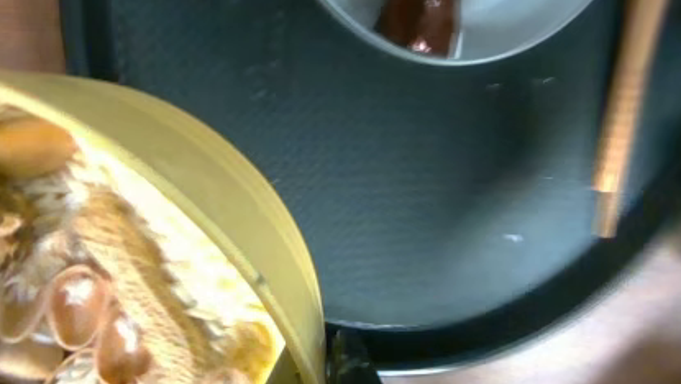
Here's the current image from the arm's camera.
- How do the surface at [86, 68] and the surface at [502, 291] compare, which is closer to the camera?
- the surface at [86, 68]
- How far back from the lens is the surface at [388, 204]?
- about 28 centimeters
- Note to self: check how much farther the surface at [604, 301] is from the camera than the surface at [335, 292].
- about 8 centimeters
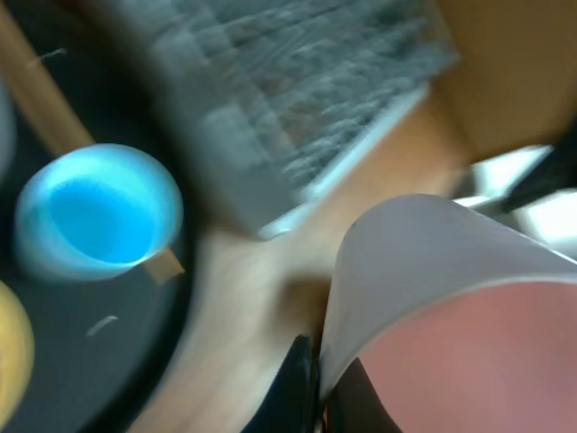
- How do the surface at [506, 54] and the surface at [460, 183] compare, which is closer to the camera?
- the surface at [506, 54]
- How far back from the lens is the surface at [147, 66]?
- about 36 centimeters
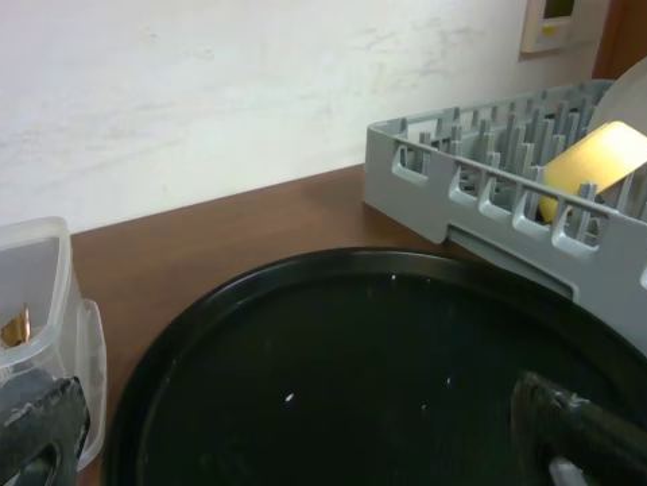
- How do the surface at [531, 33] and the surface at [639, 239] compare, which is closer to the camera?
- the surface at [639, 239]
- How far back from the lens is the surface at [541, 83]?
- about 90 centimeters
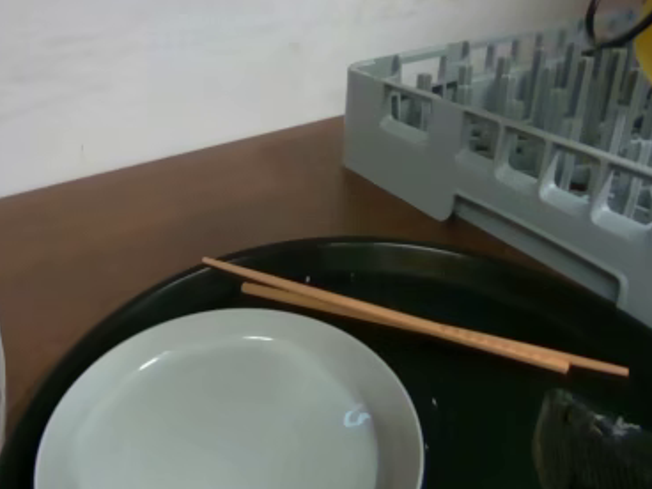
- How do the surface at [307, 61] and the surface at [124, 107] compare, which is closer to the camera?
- the surface at [124, 107]
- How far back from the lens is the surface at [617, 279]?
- about 38 centimeters
